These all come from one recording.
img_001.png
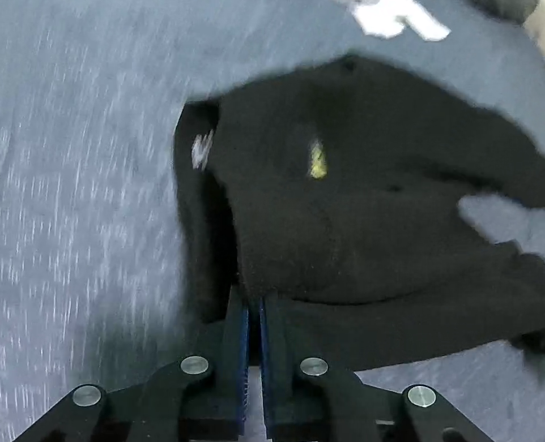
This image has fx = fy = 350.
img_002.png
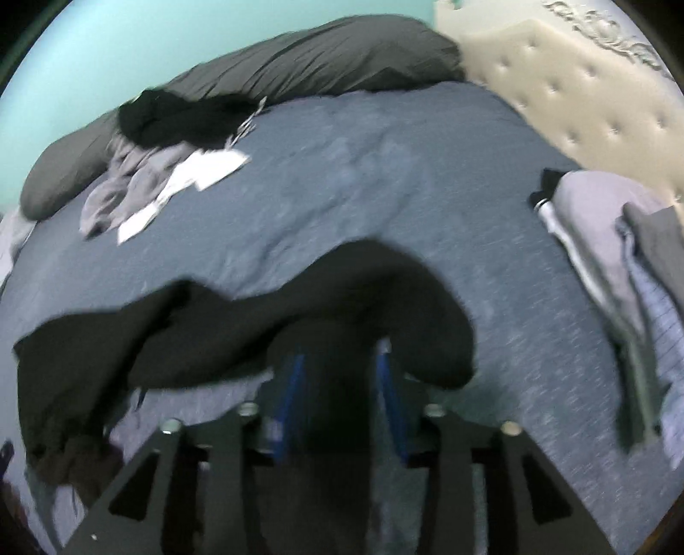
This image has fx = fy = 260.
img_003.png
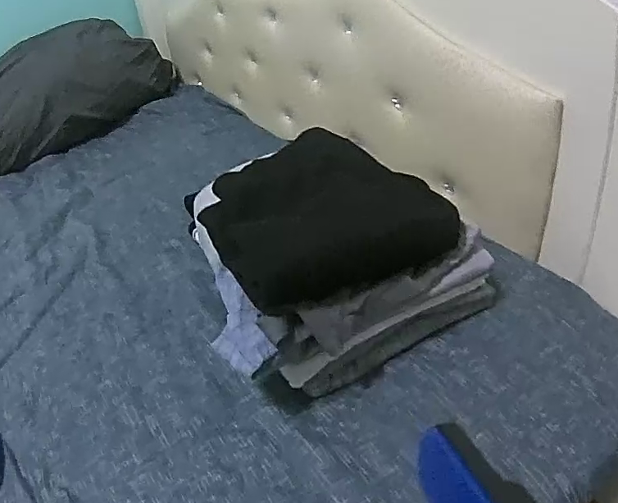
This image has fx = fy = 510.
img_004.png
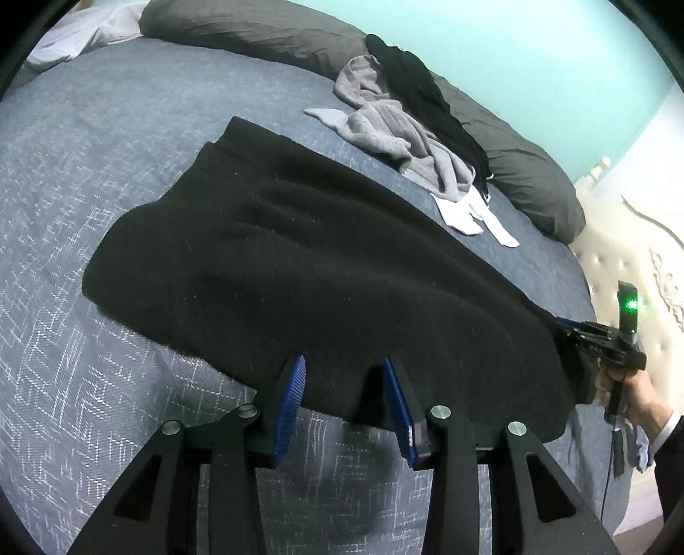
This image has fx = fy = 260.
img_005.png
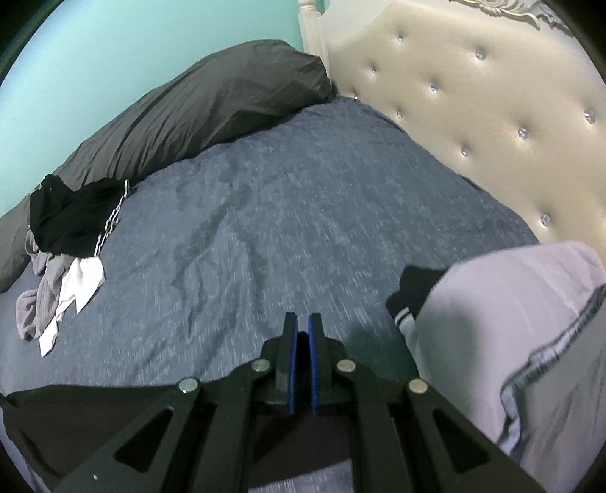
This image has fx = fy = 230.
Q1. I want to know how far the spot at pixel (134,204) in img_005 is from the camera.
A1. 0.473 meters

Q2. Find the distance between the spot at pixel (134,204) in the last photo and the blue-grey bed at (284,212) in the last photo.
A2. 0.419 meters

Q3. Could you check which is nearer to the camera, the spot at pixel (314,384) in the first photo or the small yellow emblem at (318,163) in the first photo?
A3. the spot at pixel (314,384) in the first photo

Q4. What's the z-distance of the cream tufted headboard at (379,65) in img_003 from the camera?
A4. 0.708 meters

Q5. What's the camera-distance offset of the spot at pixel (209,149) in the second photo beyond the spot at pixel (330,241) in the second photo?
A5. 0.153 meters

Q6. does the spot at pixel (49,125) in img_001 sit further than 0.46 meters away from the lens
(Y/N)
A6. N

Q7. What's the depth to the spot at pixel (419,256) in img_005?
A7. 0.281 meters

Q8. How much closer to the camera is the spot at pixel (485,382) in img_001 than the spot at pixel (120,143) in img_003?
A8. 0.762 meters

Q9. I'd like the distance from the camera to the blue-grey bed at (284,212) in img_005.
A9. 0.370 meters

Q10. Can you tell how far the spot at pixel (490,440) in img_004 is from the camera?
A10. 0.065 meters

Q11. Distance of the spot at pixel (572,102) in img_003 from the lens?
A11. 0.501 meters

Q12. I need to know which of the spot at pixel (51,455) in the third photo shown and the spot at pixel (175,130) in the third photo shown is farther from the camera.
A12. the spot at pixel (175,130) in the third photo shown

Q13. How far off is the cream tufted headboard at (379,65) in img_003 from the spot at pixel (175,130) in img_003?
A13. 0.555 meters

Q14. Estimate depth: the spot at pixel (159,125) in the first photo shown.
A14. 0.281 meters

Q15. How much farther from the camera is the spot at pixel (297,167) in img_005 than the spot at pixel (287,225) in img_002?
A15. 0.102 meters

